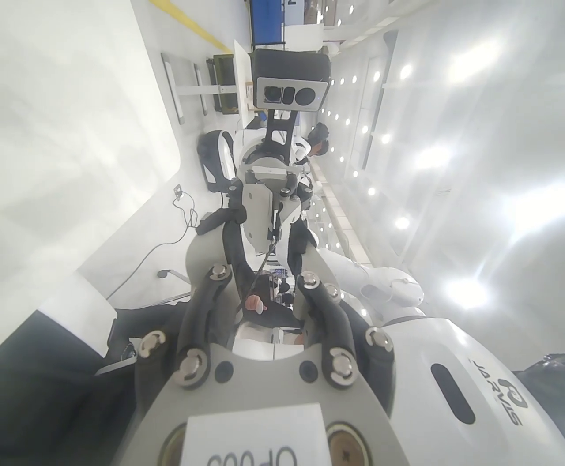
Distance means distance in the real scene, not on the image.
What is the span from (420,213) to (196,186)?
4.400 m

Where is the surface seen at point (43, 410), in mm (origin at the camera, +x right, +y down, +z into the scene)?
(-507, 398, 436)

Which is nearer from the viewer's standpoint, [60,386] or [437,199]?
[60,386]

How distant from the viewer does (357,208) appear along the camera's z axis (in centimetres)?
595.7

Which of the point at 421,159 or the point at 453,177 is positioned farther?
the point at 421,159

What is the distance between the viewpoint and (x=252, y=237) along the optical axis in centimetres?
17.4

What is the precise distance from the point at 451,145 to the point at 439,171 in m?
0.444

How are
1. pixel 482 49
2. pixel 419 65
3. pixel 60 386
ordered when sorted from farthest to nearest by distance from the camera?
pixel 419 65, pixel 482 49, pixel 60 386

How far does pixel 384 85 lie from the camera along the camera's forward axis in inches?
190.25

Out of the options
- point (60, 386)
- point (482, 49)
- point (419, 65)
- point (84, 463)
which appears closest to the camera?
point (84, 463)

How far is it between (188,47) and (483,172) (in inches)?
172.61

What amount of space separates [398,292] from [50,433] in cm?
84.2

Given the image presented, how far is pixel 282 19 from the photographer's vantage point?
14.508ft

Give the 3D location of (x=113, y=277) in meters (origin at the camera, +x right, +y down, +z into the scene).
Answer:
(-0.880, 0.255, 1.093)

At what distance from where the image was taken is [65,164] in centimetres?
26.0

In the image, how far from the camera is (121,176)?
35.0cm

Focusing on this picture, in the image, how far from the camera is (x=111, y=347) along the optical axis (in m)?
0.672

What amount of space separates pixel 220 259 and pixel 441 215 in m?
4.863

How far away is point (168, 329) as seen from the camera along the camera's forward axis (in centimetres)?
7.6

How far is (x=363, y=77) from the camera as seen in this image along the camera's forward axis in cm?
562.5

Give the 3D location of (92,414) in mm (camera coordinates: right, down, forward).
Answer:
(-426, 435, 467)

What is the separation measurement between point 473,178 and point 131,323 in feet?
15.415

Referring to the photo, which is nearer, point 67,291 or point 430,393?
point 430,393
